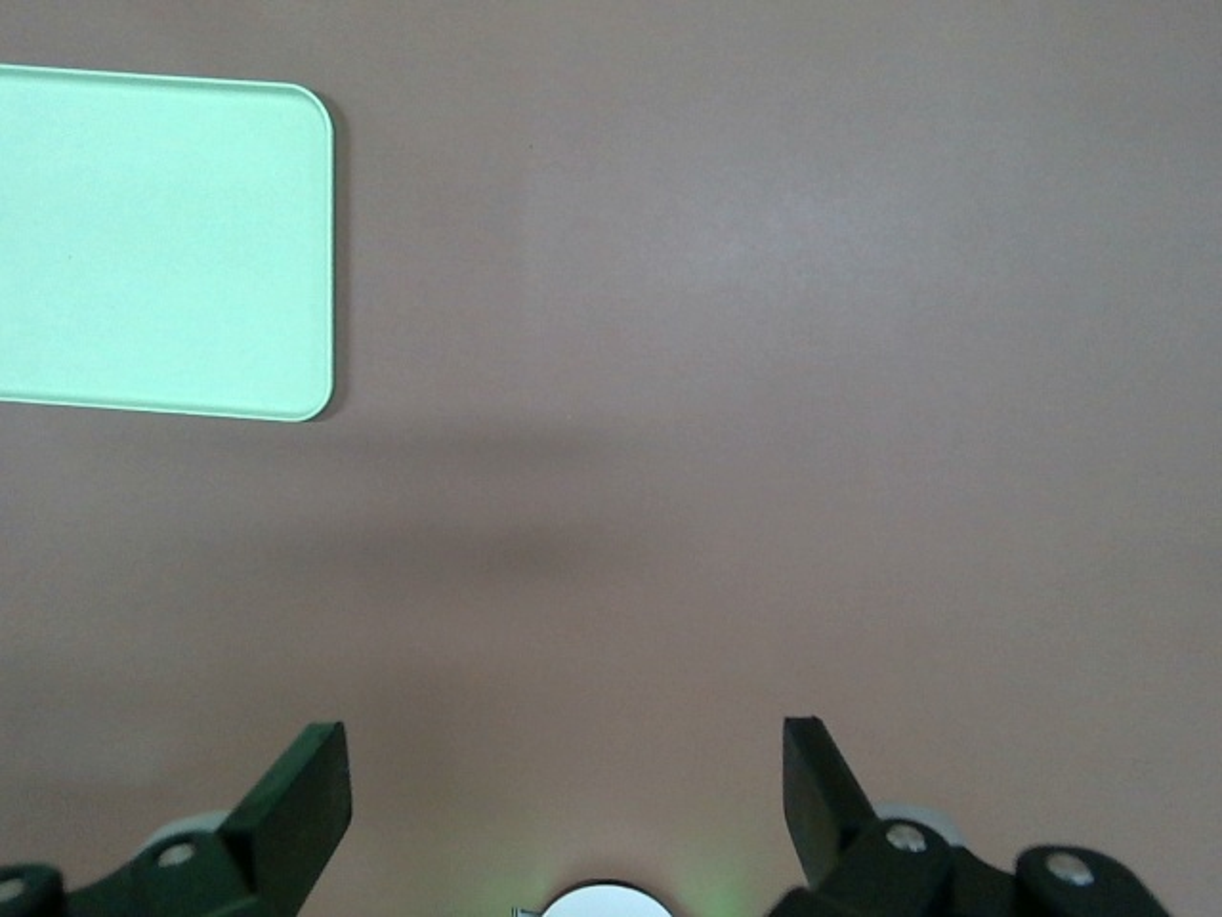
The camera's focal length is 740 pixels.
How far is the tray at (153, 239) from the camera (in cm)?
59.4
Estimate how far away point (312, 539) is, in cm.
64.5
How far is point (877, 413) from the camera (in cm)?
60.3
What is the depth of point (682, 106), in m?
0.567
